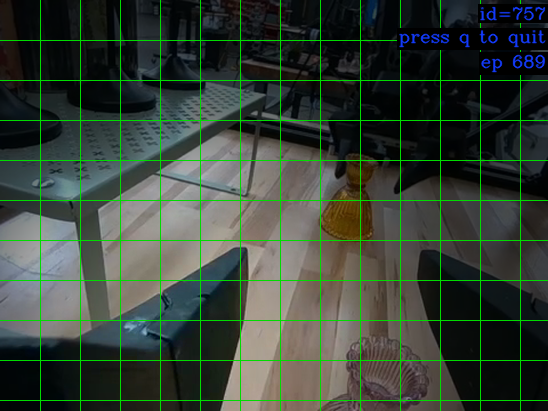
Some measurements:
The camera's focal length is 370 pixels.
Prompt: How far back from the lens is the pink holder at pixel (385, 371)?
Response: 0.181 meters.

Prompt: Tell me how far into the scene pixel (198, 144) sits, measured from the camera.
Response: 0.324 meters.

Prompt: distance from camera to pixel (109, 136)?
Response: 0.284 meters.

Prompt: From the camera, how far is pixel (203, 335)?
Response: 0.072 meters.

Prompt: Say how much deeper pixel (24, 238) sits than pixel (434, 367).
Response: 0.088 meters.

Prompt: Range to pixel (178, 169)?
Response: 0.577 meters.

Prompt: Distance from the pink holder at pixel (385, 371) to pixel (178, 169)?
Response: 0.464 meters.

